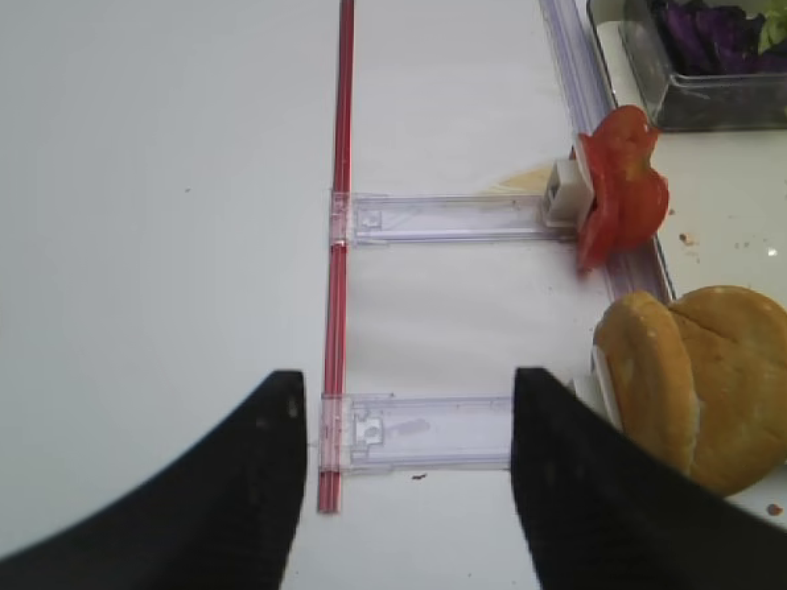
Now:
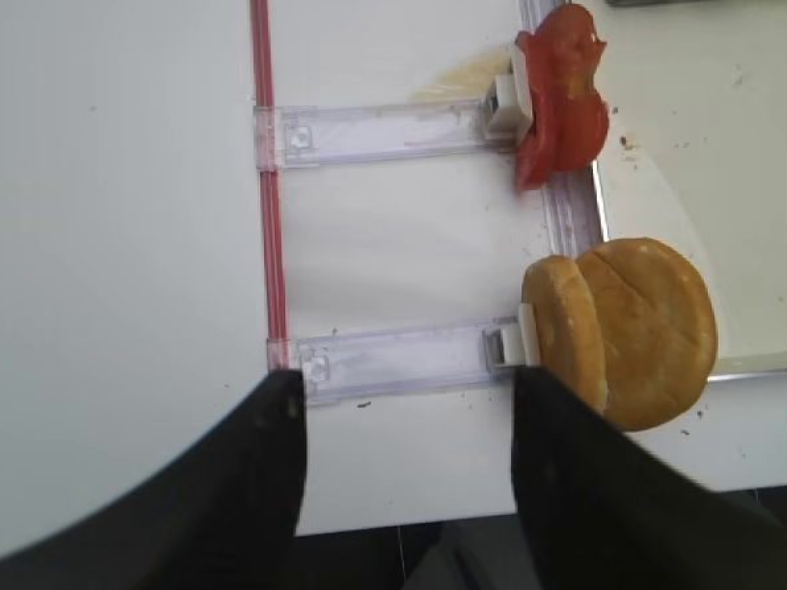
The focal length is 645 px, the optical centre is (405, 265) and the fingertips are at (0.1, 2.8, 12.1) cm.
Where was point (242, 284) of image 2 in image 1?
[302, 343]
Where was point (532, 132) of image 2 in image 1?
[594, 208]
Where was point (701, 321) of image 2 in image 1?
out of view
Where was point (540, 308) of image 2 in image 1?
[614, 350]
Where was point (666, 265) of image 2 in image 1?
[745, 298]
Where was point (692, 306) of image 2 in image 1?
[780, 332]
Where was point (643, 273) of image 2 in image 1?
[721, 313]
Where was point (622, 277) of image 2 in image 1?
[700, 323]
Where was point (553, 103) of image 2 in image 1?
[613, 183]
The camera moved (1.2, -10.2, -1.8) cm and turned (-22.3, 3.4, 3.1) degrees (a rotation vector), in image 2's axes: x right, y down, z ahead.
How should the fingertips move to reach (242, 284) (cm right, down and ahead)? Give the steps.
In image 1: (302, 343)
Lens distortion: small
With the camera's turn undone = (302, 343) rotated by (22.3, -3.4, -3.1) degrees = (256, 94)
Disparity in y = 94 − 284 = -190 px
Pixels from centre = 94 − 265 = -171 px
Depth = (focal length × move down − pixels from centre × move ahead) / disparity = (645 × (-10.2) − (-171) × (-1.8)) / (-190) = (-6579 − 307.8) / (-190) = -6886.8 / (-190) = 36.2 cm
Right of the camera = (x − centre x) × depth / focal length = (242 − 405) × 36.2 / 645 = -9.1 cm
Down from the camera = (y − centre y) × depth / focal length = (284 − 265) × 36.2 / 645 = 1.1 cm
Offset = (right, down, depth) − fingertips = (-9.1, 1.1, 36.2) − (0.1, 2.8, 12.1) = (-9.2, -1.7, 24.1) cm
Would closing now pinch that exact spot? no
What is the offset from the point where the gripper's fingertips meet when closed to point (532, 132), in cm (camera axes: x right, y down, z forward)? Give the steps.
In image 1: (594, 208)
Lens distortion: small
With the camera's turn undone = (594, 208) rotated by (22.3, -3.4, -3.1) degrees = (562, -76)
Disparity in y = -76 − 132 = -208 px
Pixels from centre = -76 − 265 = -341 px
Depth = (focal length × move down − pixels from centre × move ahead) / disparity = (645 × (-10.2) − (-341) × (-1.8)) / (-208) = (-6579 − 613.8) / (-208) = -7192.8 / (-208) = 34.6 cm
Right of the camera = (x − centre x) × depth / focal length = (532 − 405) × 34.6 / 645 = 6.8 cm
Down from the camera = (y − centre y) × depth / focal length = (132 − 265) × 34.6 / 645 = -7.1 cm
Offset = (right, down, depth) − fingertips = (6.8, -7.1, 34.6) − (0.1, 2.8, 12.1) = (6.7, -9.9, 22.5) cm
Would closing now pinch that exact spot? no
